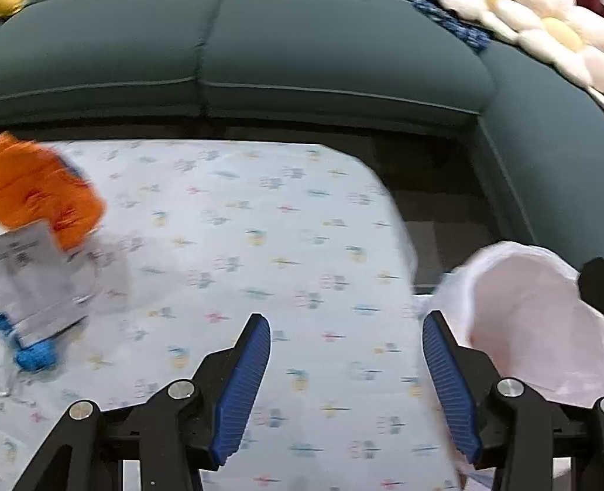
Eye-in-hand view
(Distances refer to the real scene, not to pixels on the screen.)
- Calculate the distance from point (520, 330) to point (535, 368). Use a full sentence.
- Point (520, 330) and point (535, 368) sit about 0.062 metres from each other.
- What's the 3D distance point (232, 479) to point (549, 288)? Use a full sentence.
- The estimated distance from point (549, 288) to point (232, 479) is 0.403 metres.
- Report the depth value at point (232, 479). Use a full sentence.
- The picture puts point (232, 479) at a depth of 0.226 metres.
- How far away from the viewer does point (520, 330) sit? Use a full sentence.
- In this image, the depth of point (520, 330) is roughly 0.430 metres.
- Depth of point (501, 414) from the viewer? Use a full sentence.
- Point (501, 414) has a depth from the camera of 0.068 metres.
